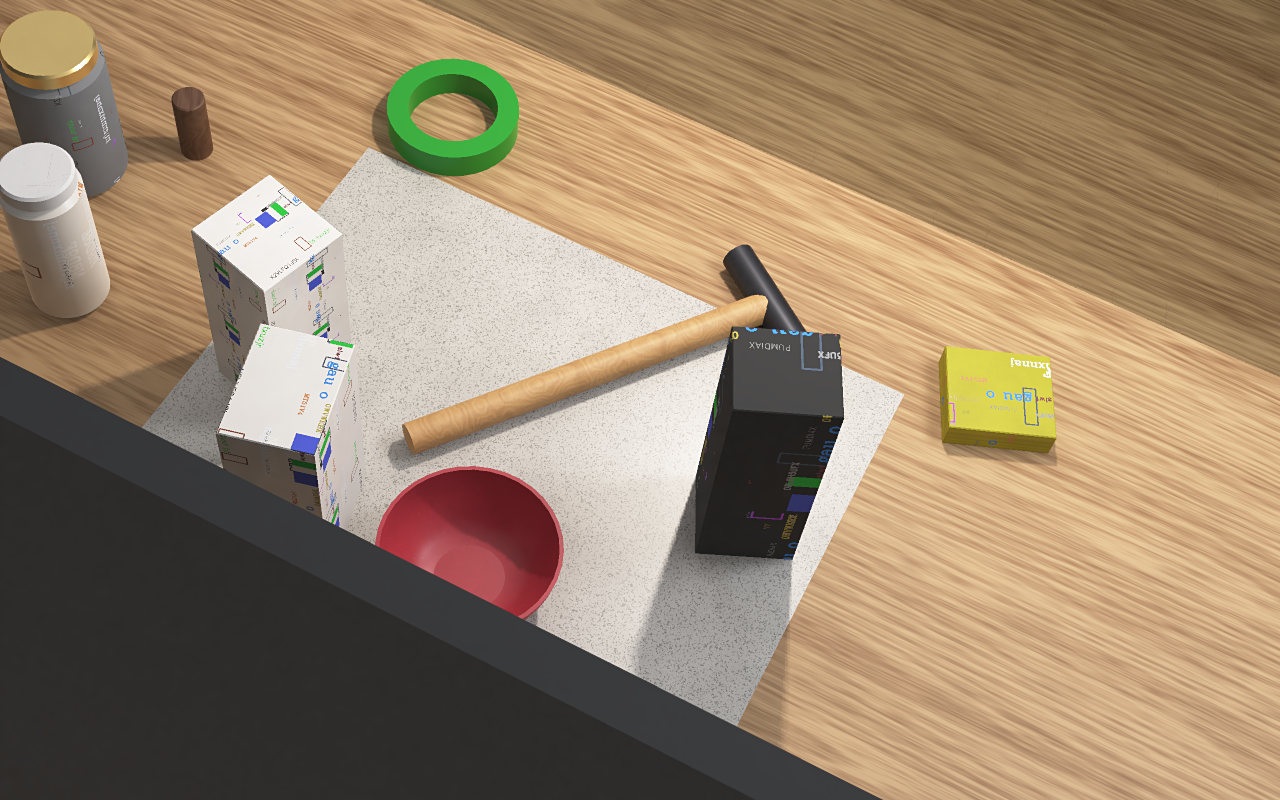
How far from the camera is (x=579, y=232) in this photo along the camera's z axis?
1.429 m

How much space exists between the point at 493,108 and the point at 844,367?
38.4 centimetres

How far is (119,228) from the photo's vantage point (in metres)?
1.387

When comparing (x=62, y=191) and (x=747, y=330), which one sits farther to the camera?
(x=62, y=191)

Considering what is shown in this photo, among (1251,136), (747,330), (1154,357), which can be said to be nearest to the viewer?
(747,330)

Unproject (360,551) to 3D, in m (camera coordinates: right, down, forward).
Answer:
(-0.096, 0.052, 0.592)

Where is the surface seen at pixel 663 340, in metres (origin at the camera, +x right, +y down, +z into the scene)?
(0.018, -0.047, 1.347)

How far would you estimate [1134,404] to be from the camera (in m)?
1.388

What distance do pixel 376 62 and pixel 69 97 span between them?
29.9cm

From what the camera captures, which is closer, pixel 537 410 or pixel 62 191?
pixel 62 191

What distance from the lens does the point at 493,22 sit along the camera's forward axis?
241.9 centimetres

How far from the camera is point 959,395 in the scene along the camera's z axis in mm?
1347

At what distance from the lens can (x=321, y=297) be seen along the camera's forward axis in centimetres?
121.7

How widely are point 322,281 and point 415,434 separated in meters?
0.144

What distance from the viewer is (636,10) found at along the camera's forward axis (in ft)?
8.066

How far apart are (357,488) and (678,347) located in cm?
27.6

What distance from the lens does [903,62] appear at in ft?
8.047
